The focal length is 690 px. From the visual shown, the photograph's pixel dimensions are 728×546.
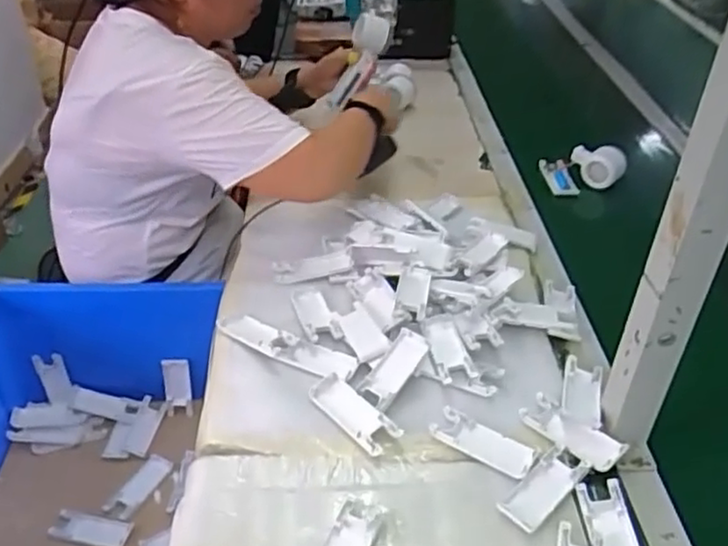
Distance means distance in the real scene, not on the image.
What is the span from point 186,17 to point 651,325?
0.716m

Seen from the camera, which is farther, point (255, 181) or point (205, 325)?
point (205, 325)

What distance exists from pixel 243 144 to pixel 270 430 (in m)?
0.373

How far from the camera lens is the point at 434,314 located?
0.822 m

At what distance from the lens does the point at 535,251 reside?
38.41 inches

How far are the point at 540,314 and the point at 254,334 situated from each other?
13.52 inches

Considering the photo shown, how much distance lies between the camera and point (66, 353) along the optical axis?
99.7 cm

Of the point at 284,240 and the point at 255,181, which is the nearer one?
the point at 255,181

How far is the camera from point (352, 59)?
1150 mm

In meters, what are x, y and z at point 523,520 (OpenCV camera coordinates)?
(0.143, 0.221, 0.616)

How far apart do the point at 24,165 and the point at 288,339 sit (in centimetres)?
162.4

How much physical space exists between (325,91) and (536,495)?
2.644 ft

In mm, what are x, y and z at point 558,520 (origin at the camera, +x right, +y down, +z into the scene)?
(174, 221, 619)

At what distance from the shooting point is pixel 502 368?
769 millimetres

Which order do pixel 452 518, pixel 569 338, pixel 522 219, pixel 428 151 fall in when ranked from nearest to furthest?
pixel 452 518, pixel 569 338, pixel 522 219, pixel 428 151

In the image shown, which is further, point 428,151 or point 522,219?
point 428,151

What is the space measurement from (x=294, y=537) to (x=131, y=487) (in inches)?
17.11

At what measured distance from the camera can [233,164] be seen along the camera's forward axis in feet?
2.904

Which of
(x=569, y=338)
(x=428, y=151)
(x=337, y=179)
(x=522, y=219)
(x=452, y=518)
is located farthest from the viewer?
(x=428, y=151)

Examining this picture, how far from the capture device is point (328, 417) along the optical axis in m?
0.705

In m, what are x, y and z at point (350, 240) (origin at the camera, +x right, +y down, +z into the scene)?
(-0.018, -0.045, 0.940)

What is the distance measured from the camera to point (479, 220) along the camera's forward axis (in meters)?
1.006

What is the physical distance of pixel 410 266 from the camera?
868mm
